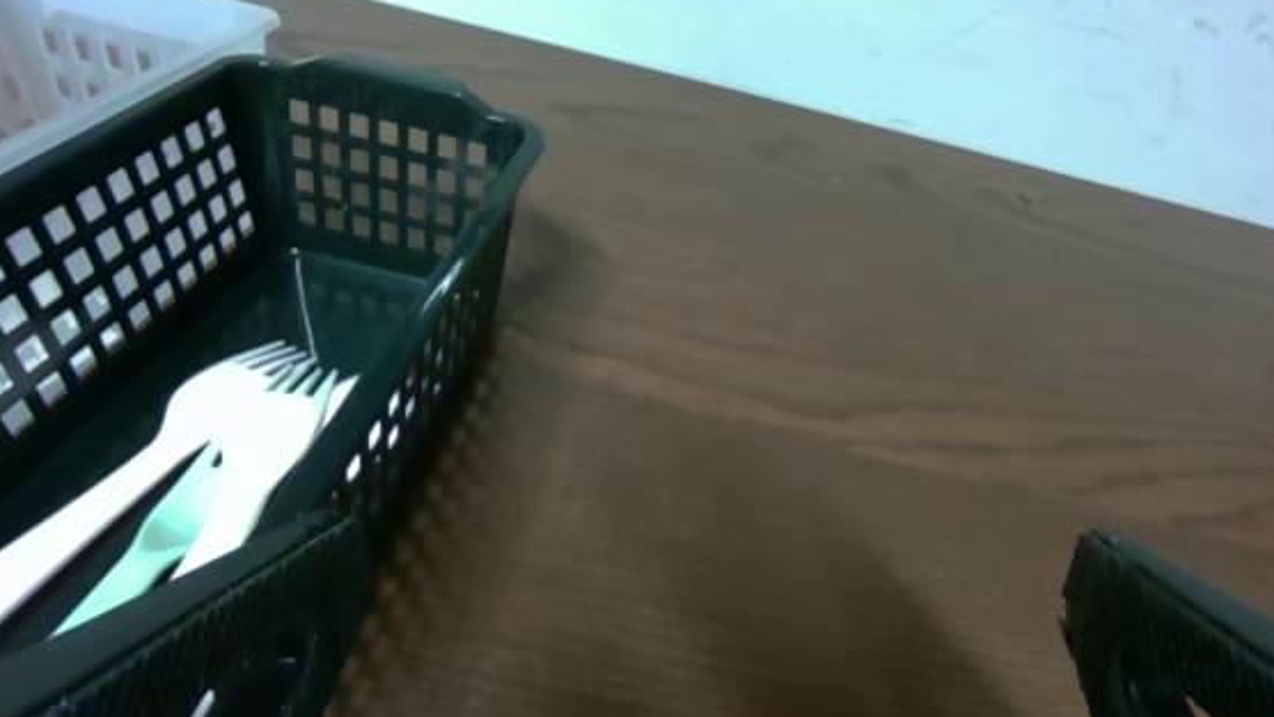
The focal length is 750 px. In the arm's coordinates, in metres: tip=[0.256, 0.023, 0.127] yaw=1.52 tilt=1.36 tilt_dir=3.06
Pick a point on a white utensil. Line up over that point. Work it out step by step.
White utensil: pixel (21, 566)
Where the gripper would land: below the image
Offset right in the image ~ -0.169 m
Offset up in the image ~ 0.060 m
Image right, in the arm's axes = (cos(yaw), sin(yaw)) = (cos(1.52), sin(1.52)) = (0.051, 0.999)
Image up, in the arm's axes = (-sin(yaw), cos(yaw)) = (-0.999, 0.051)
Move = offset right * image right + offset up * image up = -0.169 * (0.051, 0.999) + 0.060 * (-0.999, 0.051) = (-0.069, -0.166) m
New position = tip + move = (0.256, 0.023) + (-0.069, -0.166) = (0.187, -0.143) m
Length of the move = sqrt((-0.069)**2 + (-0.166)**2) = 0.180 m
Lined up before moving (within 0.02 m)? 0.180 >= 0.02, so no
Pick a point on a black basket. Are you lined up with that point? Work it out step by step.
Black basket: pixel (276, 209)
Where the gripper would land: below the image
Offset right in the image ~ -0.172 m
Offset up in the image ~ 0.218 m
Image right, in the arm's axes = (cos(yaw), sin(yaw)) = (cos(1.52), sin(1.52)) = (0.051, 0.999)
Image up, in the arm's axes = (-sin(yaw), cos(yaw)) = (-0.999, 0.051)
Move = offset right * image right + offset up * image up = -0.172 * (0.051, 0.999) + 0.218 * (-0.999, 0.051) = (-0.227, -0.161) m
New position = tip + move = (0.256, 0.023) + (-0.227, -0.161) = (0.029, -0.138) m
Length of the move = sqrt((-0.227)**2 + (-0.161)**2) = 0.278 m
Lined up (within 0.02 m)? 0.278 >= 0.02, so no
